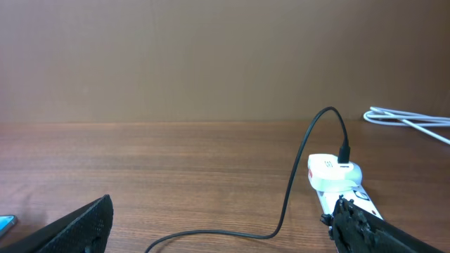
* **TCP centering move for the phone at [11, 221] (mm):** 313 to the left and 197 down
